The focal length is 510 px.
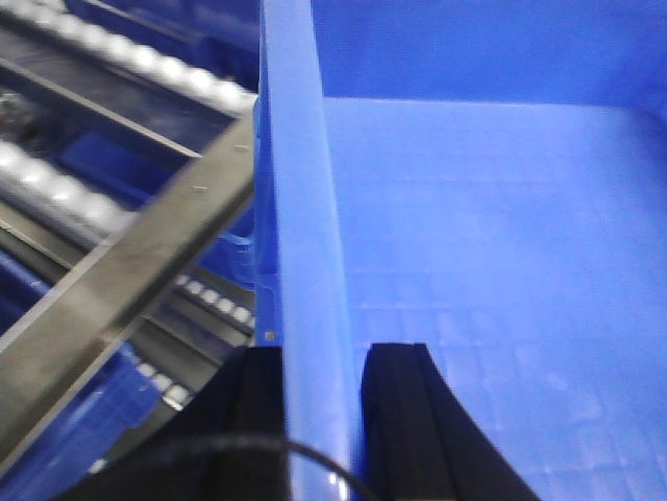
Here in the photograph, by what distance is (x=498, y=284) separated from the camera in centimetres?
30.6

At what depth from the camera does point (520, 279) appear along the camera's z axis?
310mm

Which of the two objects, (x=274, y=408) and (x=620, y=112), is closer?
(x=274, y=408)

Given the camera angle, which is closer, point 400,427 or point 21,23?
point 400,427

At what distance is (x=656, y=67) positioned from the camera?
0.38 meters

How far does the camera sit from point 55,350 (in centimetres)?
32.3

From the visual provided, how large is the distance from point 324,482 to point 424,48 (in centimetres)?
31.0

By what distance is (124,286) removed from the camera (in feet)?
1.15

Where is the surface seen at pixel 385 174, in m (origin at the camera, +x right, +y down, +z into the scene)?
(0.041, -0.034, 0.333)

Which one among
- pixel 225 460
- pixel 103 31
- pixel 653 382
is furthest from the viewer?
pixel 103 31

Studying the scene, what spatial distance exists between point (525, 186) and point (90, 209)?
1.113 feet

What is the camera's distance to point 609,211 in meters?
0.35

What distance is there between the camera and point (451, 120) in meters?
0.36

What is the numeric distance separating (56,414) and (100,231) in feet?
0.50

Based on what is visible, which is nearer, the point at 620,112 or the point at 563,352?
the point at 563,352

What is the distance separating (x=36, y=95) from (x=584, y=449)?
524mm

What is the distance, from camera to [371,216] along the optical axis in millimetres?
321

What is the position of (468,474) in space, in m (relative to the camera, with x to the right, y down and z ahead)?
(0.021, 0.035, 0.073)

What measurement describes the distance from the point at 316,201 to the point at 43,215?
39.9 centimetres

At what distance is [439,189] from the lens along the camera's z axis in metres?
0.33

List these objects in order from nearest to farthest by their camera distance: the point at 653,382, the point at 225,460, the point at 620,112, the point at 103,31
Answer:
the point at 225,460 → the point at 653,382 → the point at 620,112 → the point at 103,31

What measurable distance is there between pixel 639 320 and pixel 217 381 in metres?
0.30

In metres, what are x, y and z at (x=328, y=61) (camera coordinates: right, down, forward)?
(0.004, -0.110, 0.341)
